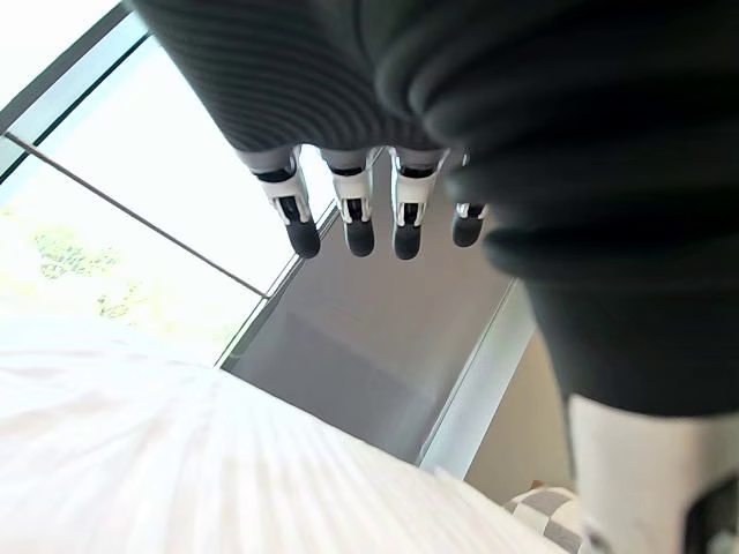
<question>What depth would a depth sensor at the camera report for the surface at (610, 461)? Report lengths in cm. Number only.</question>
<answer>8.2</answer>
<question>What depth would a depth sensor at the camera report for the surface at (267, 43)? Report lengths in cm. Number only.</question>
<answer>6.6</answer>
<question>What depth would a depth sensor at the camera report for the surface at (642, 62)? Report lengths in cm. Number only.</question>
<answer>4.4</answer>
<question>What depth would a depth sensor at the camera report for the surface at (411, 221)? Report lengths in cm. Number only.</question>
<answer>16.4</answer>
<question>What depth would a depth sensor at the camera report for the surface at (679, 345)? Report lengths in cm. Number only.</question>
<answer>6.0</answer>
<question>What depth would a depth sensor at the camera report for the surface at (685, 398)? Report lengths in cm. Number only.</question>
<answer>6.4</answer>
